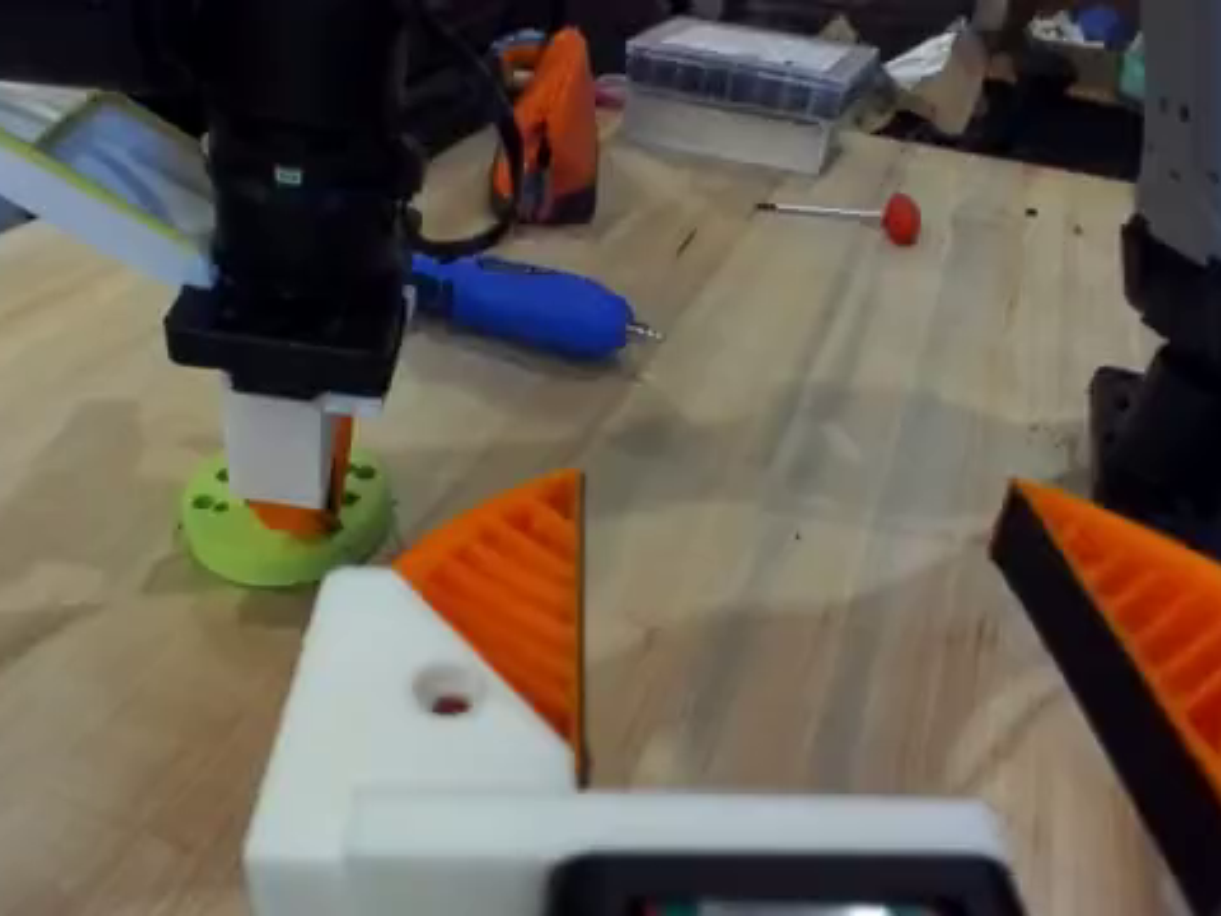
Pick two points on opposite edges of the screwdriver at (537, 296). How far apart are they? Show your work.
Actual span ≈ 4.5 cm
Opposite edges: (525, 343), (545, 267)
Span in pixels = sqrt((545 - 525)^2 + (343 - 267)^2) = 79 px
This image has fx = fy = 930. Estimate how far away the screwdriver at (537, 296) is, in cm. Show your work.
Depth = focal length * actual span / span in pixels = 930 * 4.5 / 79 = 53.0 cm
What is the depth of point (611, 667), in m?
0.36
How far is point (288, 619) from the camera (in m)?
0.37
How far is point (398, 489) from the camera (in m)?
0.44
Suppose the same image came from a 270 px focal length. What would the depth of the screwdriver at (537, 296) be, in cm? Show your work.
Depth = focal length * actual span / span in pixels = 270 * 4.5 / 79 = 15.4 cm
